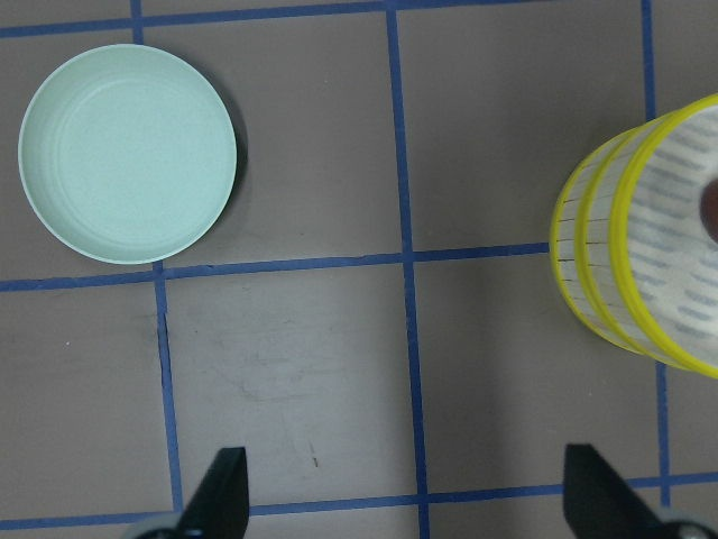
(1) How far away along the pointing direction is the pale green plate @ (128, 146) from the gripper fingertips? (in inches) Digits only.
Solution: 13.7
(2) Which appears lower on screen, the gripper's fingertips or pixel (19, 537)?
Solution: pixel (19, 537)
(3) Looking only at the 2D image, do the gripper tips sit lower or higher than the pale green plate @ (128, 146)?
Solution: lower
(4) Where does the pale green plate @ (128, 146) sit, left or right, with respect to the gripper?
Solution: left
